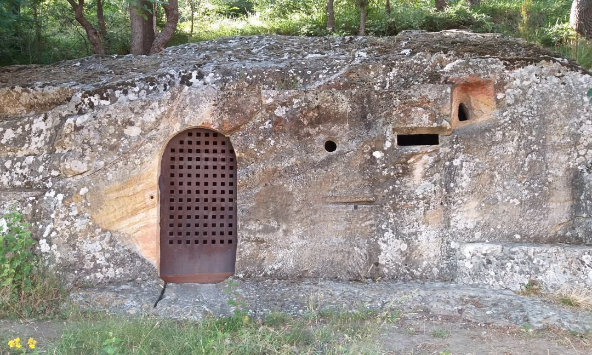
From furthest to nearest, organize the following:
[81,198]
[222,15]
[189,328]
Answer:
[222,15], [81,198], [189,328]

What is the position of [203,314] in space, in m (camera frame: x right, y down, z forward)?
(-0.90, 1.33, 4.29)

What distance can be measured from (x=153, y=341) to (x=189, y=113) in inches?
95.7

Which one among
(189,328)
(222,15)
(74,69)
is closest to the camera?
(189,328)

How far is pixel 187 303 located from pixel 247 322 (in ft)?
2.56

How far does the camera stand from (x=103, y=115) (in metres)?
4.82

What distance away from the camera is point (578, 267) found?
14.9ft

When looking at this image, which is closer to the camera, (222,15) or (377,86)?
(377,86)

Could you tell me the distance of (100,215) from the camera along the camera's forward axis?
4.82 m

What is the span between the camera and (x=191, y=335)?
141 inches

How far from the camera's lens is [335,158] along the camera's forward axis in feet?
16.3

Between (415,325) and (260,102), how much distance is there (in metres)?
2.81

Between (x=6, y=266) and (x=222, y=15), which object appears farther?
(x=222, y=15)

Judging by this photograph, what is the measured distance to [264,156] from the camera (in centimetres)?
496

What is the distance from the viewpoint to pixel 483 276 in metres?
4.69

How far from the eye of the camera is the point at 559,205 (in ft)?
16.0

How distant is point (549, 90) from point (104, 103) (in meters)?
4.98

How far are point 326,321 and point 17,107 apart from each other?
14.0 ft

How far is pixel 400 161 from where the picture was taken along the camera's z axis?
492 centimetres

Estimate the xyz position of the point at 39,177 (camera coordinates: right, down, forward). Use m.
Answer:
(-2.83, 0.00, 4.88)

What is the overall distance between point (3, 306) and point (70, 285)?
0.62 m

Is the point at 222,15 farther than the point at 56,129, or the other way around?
the point at 222,15

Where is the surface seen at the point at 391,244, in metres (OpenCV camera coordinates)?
(1.06, 0.74, 4.91)
